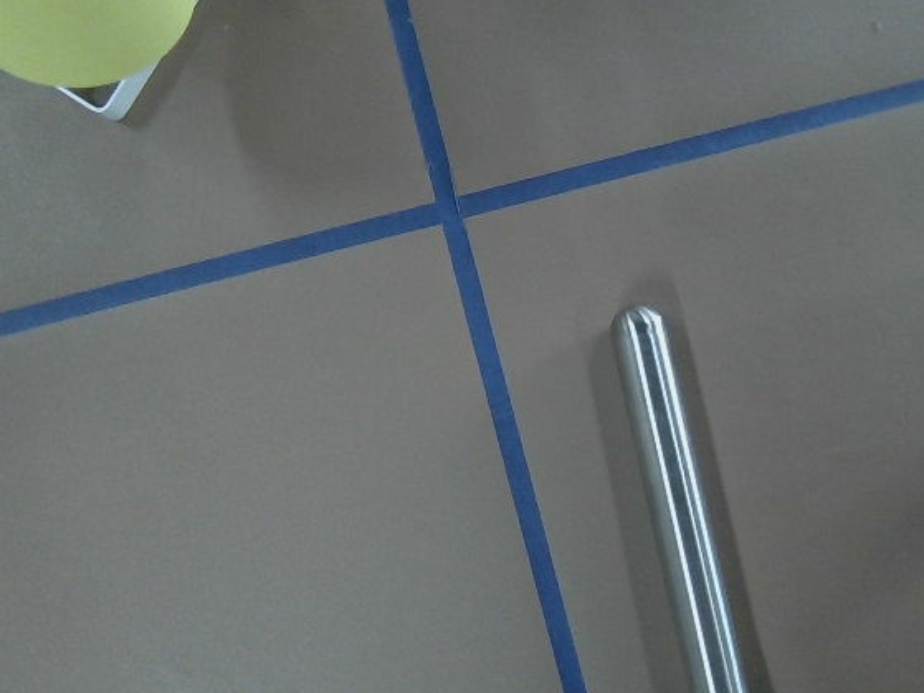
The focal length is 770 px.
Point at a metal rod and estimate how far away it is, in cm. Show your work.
Pixel: (640, 339)
Endpoints: (653, 522), (706, 511)
Size in pixels = sqrt((706 - 653)^2 + (522 - 511)^2) = 54 px
Actual size: about 2.3 cm
Depth = focal length * actual size / size in pixels = 770 * 2.3 / 54 = 32.8 cm
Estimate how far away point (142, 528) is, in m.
0.334
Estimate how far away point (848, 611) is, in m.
0.348
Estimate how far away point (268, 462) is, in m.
0.336
